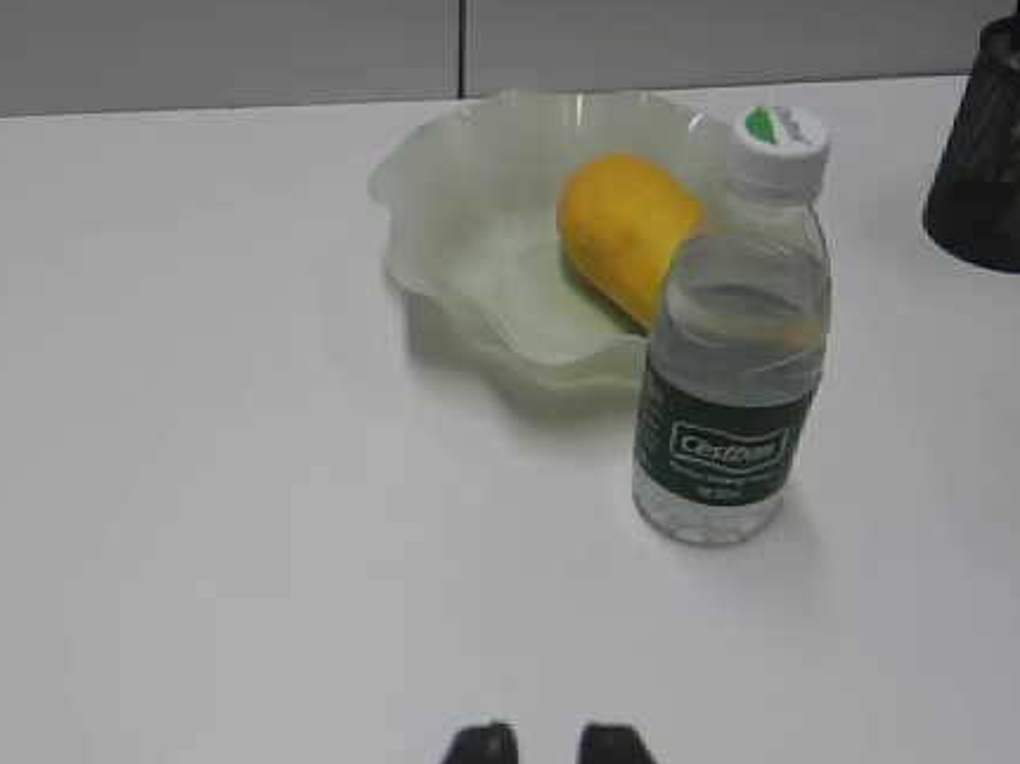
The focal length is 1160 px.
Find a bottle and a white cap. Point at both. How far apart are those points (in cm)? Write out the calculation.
Bottle: at (741, 315), depth ~ 38.8 cm
White cap: at (779, 145), depth ~ 35.3 cm
Gap in the image plane ~ 4.6 cm
Depth gap = 38.8 - 35.3 = 3.5 cm
Total distance = sqrt(gap in the image plane**2 + depth gap**2) = sqrt(4.6**2 + 3.5**2) = 5.8 cm
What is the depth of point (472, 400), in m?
0.52
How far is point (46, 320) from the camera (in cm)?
54.0
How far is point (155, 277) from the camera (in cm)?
56.5
